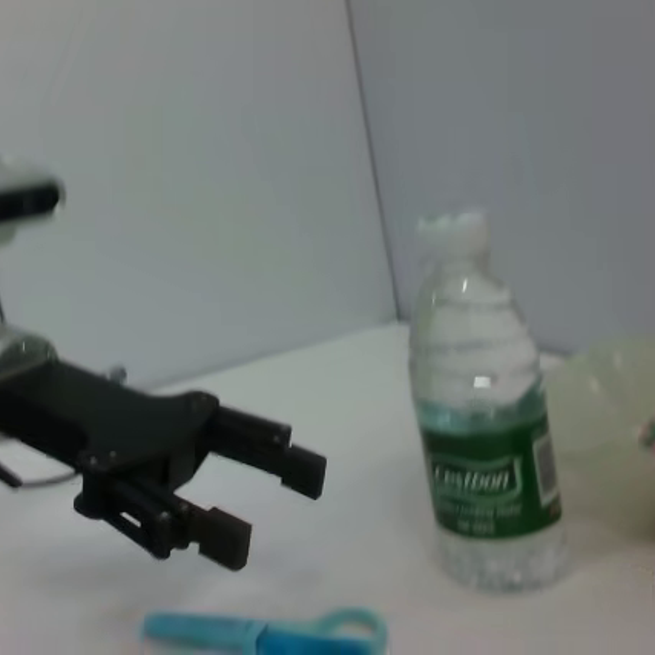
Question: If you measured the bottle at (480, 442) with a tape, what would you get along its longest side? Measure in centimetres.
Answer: 17.5 cm.

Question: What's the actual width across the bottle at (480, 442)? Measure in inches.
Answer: 2.3 in.

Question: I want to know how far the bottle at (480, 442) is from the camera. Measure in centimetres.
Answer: 41.7 cm.

